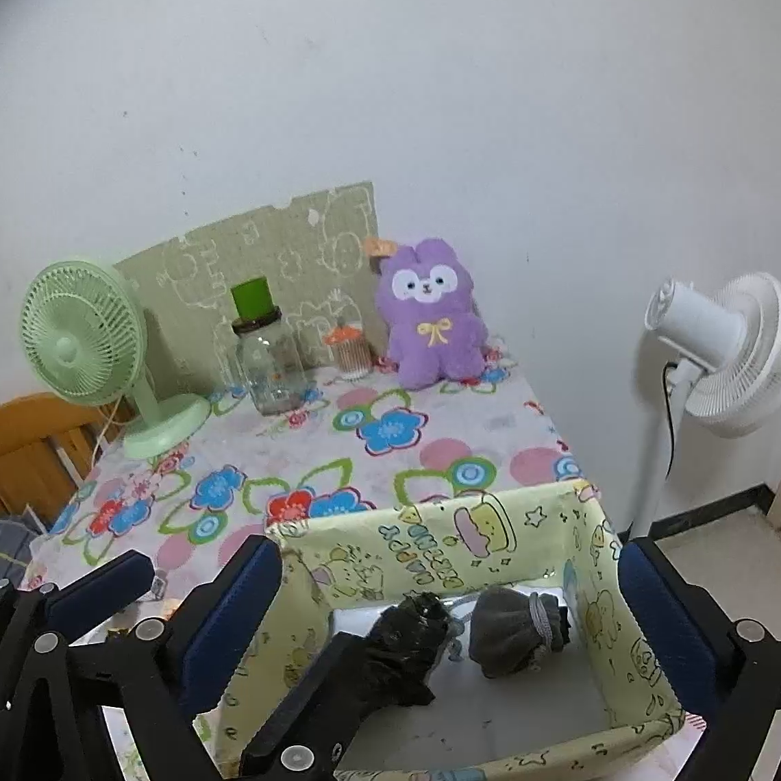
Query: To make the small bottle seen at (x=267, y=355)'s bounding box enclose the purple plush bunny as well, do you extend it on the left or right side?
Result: Right.
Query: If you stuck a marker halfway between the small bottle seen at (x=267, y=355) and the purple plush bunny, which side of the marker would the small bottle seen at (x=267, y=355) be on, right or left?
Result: Left.
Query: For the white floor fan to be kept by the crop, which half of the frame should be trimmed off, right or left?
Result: Left.
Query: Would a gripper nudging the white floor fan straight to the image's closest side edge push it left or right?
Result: Right.
